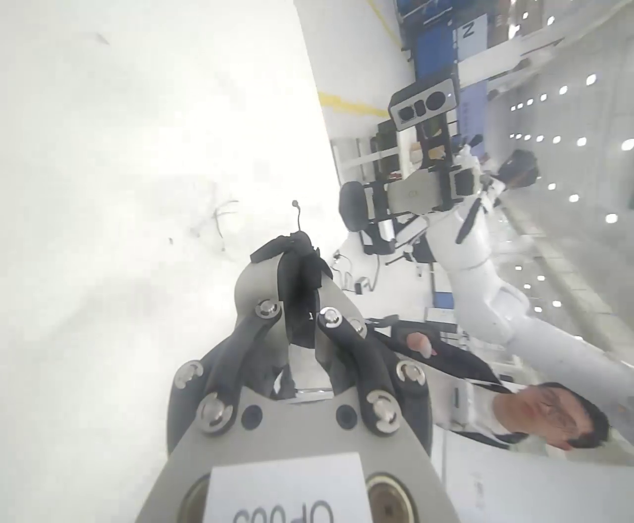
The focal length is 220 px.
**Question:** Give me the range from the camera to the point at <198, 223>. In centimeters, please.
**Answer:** Around 29.7 centimeters.

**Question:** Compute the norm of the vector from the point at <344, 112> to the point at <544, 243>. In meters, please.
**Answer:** Around 4.878 meters.

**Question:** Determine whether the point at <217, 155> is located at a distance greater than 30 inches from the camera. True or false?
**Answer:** False

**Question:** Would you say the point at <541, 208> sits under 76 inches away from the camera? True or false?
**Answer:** False

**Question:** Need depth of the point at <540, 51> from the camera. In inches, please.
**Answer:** Roughly 160.1 inches from the viewpoint.

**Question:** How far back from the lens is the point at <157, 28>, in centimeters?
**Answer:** It's about 26.2 centimeters away.

